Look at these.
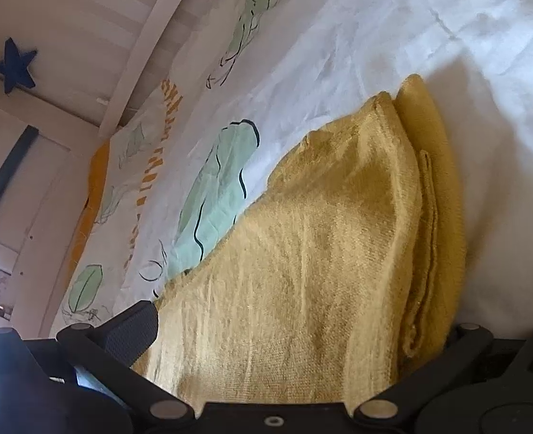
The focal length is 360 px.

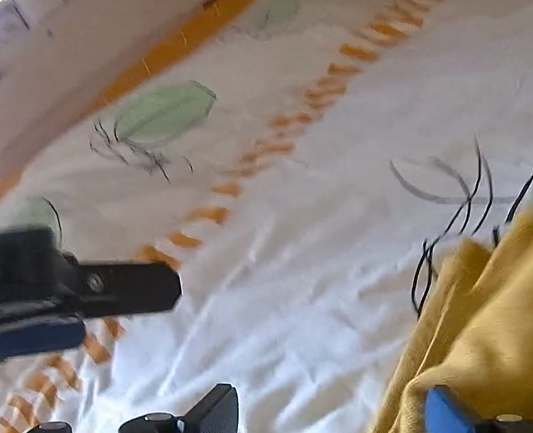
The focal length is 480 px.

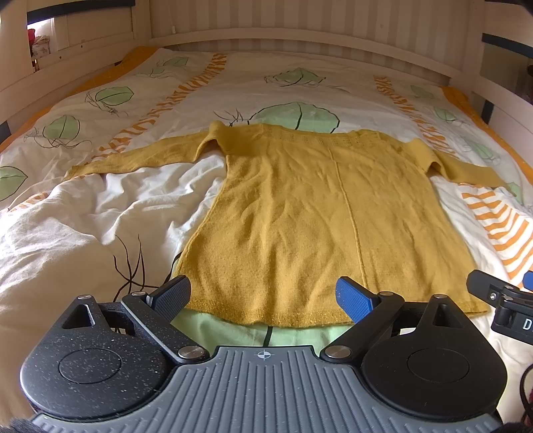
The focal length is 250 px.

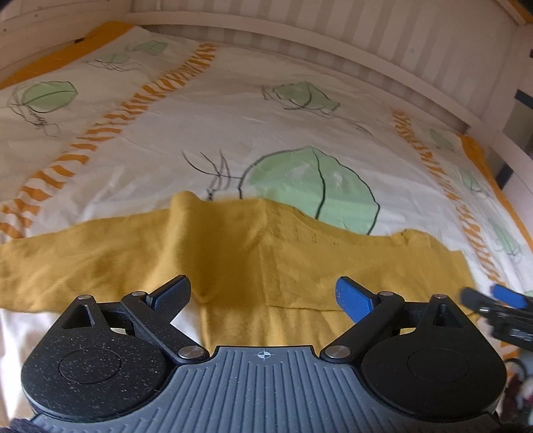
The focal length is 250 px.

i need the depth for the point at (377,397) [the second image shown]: The point at (377,397) sits about 22.2 centimetres away.
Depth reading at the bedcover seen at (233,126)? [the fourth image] Maybe 47.6 centimetres.
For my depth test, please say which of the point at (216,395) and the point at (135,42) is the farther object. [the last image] the point at (135,42)
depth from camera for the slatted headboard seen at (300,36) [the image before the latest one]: The slatted headboard seen at (300,36) sits about 96.4 centimetres away.
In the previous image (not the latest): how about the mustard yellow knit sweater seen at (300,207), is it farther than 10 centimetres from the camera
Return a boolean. true
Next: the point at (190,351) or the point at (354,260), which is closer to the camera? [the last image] It looks like the point at (190,351) is nearer.
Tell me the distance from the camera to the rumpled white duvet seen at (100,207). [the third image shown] Roughly 29.7 centimetres.
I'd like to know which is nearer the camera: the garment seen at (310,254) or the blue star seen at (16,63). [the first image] The garment.
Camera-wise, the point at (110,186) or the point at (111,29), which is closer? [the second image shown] The point at (110,186), by the look of it.
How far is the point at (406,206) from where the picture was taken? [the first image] 11.6 centimetres.
